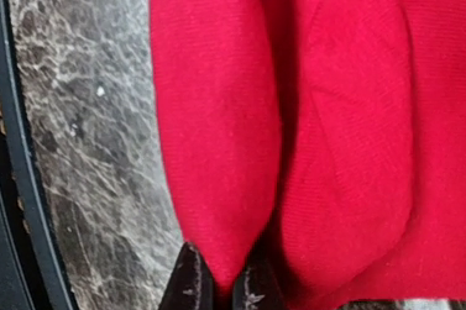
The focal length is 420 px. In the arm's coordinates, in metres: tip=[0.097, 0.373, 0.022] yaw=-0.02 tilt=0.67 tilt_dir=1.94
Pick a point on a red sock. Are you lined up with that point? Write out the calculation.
Red sock: pixel (393, 104)
Spot straight below the gripper: (223, 265)
Gap right in the picture ≈ 0.032 m
Gap up in the picture ≈ 0.032 m
Picture right, in the arm's axes = (cos(yaw), sin(yaw)) = (cos(-0.02), sin(-0.02)) = (1.000, -0.020)
Picture up, in the arm's axes = (-sin(yaw), cos(yaw)) = (0.020, 1.000)
Move = gap right × picture right + gap up × picture up = 0.032 × (1.000, -0.020) + 0.032 × (0.020, 1.000) = (0.033, 0.031) m
New position = tip + move = (0.097, 0.373) + (0.033, 0.031) = (0.130, 0.404) m
Distance to move = √(0.033² + 0.031²) = 0.045 m
Lined up (within 0.02 m)? 0.045 ≥ 0.02, so no
